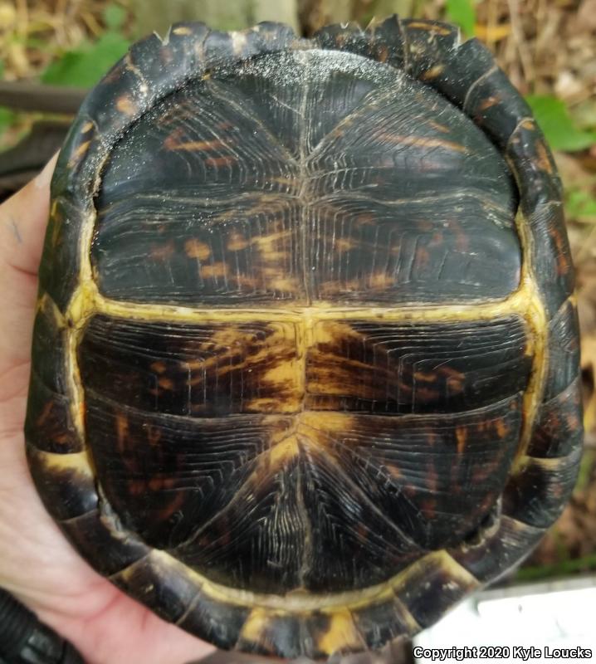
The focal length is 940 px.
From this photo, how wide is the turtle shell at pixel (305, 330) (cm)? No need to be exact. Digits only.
12
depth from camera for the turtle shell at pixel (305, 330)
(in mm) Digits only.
196
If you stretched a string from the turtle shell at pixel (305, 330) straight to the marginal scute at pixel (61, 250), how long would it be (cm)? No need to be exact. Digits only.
6
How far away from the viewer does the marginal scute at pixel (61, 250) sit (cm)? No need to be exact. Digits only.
21
